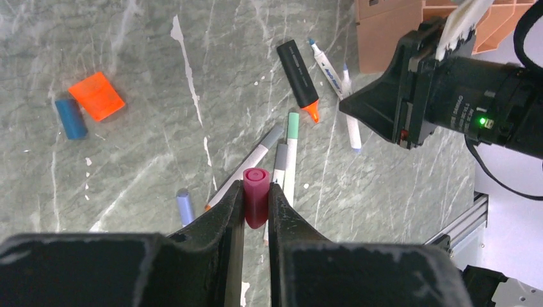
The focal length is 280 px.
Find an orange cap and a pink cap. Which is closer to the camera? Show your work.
Orange cap: pixel (93, 92), depth: about 20.9 cm
Pink cap: pixel (255, 175), depth: about 12.7 cm
Compare the depths: 12.7 < 20.9
Closer to the camera: pink cap
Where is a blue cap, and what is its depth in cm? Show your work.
Location: (76, 130)
Edge pixels: (64, 99), (78, 138)
Size in the image = sqrt((78 - 64)^2 + (138 - 99)^2) = 41 px
Actual size: about 3.1 cm
Depth = focal length * actual size / size in the image = 280 * 3.1 / 41 = 21.2 cm
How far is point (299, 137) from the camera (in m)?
0.339
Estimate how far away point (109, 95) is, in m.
0.216
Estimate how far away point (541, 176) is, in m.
0.573
